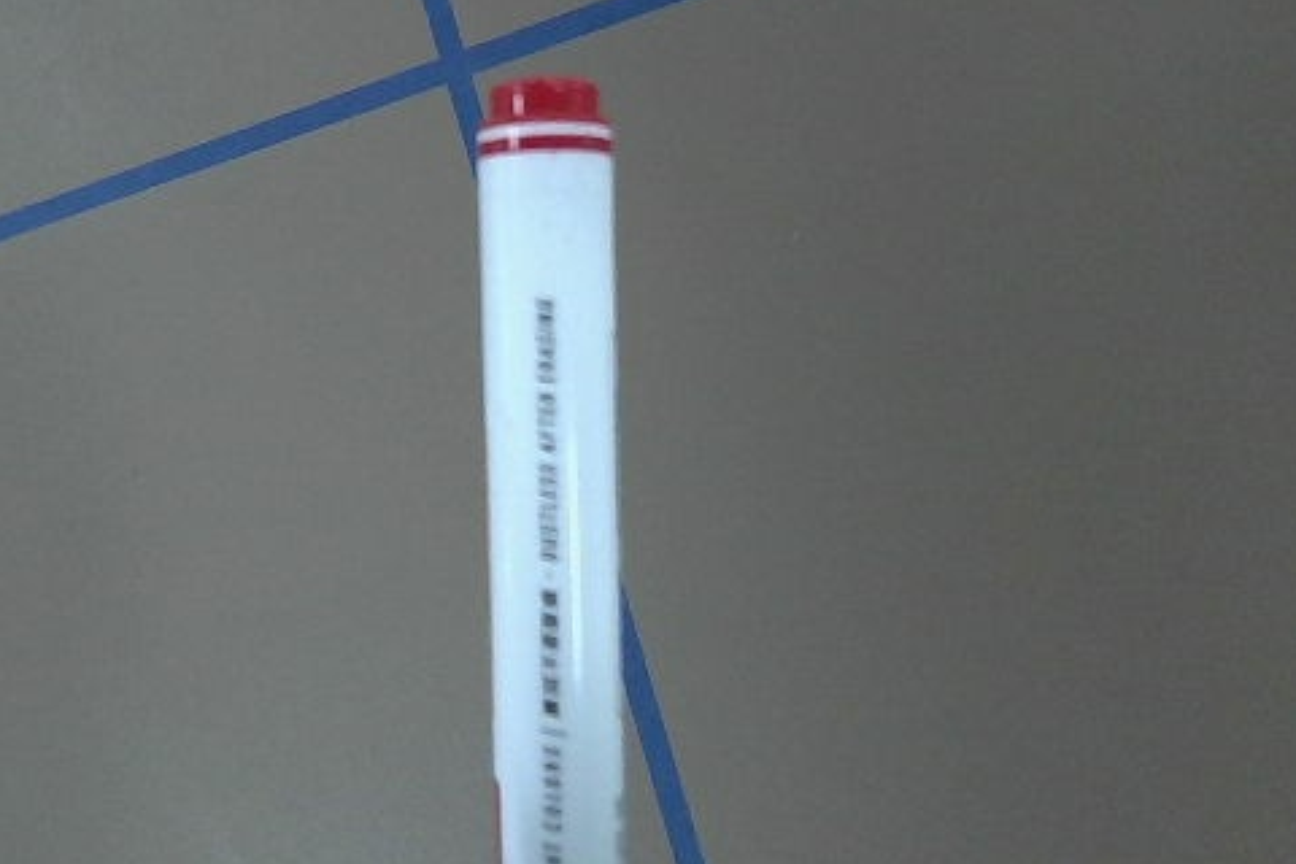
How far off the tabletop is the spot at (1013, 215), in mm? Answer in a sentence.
Measured up from the tabletop, the spot at (1013, 215) is at 0 mm.
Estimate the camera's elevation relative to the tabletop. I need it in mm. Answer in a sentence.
The camera is 454 mm above the tabletop.
